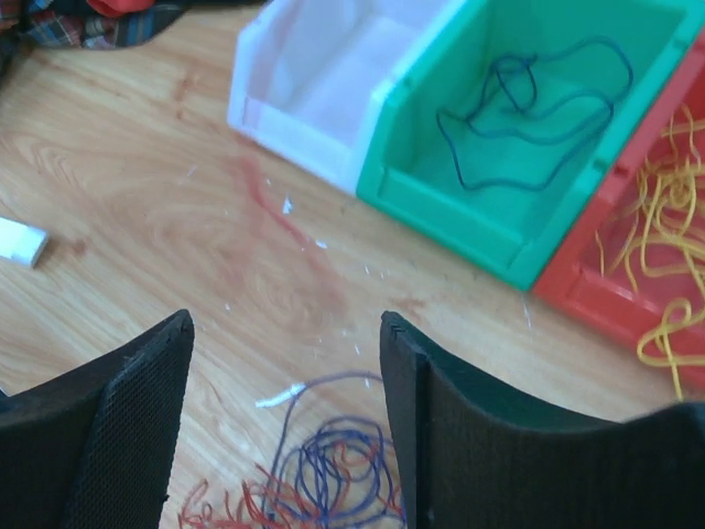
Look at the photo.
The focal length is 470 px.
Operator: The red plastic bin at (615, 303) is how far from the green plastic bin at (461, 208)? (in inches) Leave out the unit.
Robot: 3.6
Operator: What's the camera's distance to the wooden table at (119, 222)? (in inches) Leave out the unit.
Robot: 14.4
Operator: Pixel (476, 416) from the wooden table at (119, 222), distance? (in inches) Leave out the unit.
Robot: 14.3
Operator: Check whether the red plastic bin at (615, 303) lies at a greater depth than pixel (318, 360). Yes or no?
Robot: no
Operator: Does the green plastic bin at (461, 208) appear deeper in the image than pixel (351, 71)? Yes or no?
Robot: no
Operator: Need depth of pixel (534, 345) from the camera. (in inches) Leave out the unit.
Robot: 11.5
